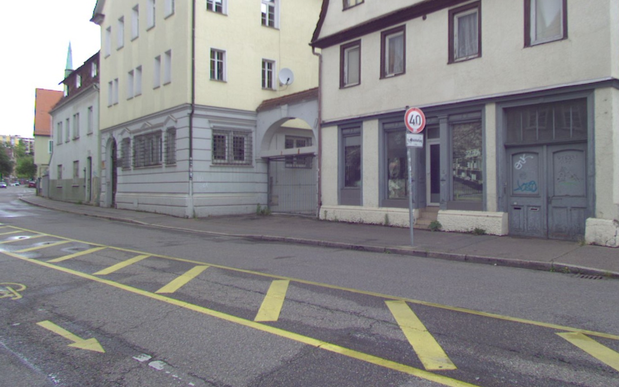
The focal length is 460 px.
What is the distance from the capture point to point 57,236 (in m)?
14.6

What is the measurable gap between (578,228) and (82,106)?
30.6 m

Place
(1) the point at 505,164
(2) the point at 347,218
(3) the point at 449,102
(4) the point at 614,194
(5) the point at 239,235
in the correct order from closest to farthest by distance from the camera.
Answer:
(4) the point at 614,194, (1) the point at 505,164, (3) the point at 449,102, (5) the point at 239,235, (2) the point at 347,218

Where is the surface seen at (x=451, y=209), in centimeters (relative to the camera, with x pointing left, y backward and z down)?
(-410, -1315, 45)

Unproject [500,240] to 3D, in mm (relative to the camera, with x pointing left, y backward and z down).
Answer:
(-4885, -11566, 1162)

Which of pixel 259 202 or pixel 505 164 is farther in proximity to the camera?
pixel 259 202

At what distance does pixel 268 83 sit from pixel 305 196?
556 cm

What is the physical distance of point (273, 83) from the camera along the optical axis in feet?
70.7

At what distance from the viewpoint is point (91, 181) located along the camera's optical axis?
2953cm

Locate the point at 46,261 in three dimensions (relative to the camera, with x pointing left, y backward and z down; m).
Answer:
(5.23, -9.64, 1.30)

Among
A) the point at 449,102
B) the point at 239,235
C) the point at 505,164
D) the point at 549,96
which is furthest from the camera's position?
the point at 239,235

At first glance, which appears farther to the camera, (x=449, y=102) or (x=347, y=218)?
(x=347, y=218)

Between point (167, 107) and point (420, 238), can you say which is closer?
point (420, 238)

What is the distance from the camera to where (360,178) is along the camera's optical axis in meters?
15.9

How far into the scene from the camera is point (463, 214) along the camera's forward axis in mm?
12802

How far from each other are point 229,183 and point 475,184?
36.4 feet

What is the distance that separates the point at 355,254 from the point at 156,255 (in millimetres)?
4337

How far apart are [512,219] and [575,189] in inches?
69.7

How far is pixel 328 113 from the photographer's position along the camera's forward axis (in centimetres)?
1718

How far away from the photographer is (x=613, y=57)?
9.90m

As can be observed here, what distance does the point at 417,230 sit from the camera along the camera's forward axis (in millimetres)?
13749

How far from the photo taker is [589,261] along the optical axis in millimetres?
8611

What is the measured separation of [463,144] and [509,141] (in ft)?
4.25
